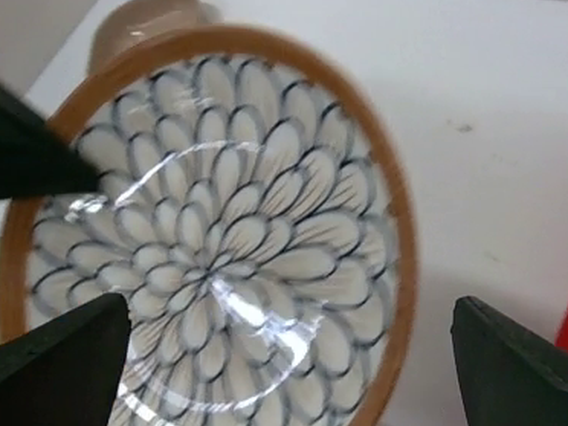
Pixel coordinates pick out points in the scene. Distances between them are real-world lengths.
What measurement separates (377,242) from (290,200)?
4.3 centimetres

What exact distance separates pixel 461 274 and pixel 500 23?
240 mm

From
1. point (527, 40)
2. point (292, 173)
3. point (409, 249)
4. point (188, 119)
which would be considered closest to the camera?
point (409, 249)

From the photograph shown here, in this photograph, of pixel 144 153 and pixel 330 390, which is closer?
pixel 330 390

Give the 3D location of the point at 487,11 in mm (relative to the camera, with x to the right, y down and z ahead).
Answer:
(184, -181, 535)

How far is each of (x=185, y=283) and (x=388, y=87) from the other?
1.119 feet

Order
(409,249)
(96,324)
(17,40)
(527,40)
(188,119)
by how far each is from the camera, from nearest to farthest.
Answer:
(96,324)
(409,249)
(188,119)
(527,40)
(17,40)

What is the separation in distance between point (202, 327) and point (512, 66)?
371 mm

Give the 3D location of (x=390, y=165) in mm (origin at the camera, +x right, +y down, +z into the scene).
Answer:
(38, -17, 213)

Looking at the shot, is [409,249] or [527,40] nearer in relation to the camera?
[409,249]

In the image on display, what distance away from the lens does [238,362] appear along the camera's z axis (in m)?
0.24

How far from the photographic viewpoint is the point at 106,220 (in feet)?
0.95

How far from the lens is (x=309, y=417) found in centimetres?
22.0

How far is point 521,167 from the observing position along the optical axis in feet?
1.46

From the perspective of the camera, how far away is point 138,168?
0.28 metres

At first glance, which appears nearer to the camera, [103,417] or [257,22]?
[103,417]

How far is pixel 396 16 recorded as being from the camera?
58.1 centimetres

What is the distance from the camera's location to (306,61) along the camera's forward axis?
0.768 ft

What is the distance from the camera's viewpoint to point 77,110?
283 mm

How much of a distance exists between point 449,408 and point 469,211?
14.7 centimetres

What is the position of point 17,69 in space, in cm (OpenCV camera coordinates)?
(-33.7, -18.2, 77.8)

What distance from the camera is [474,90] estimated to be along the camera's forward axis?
500mm

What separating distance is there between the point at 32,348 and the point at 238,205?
0.504 feet
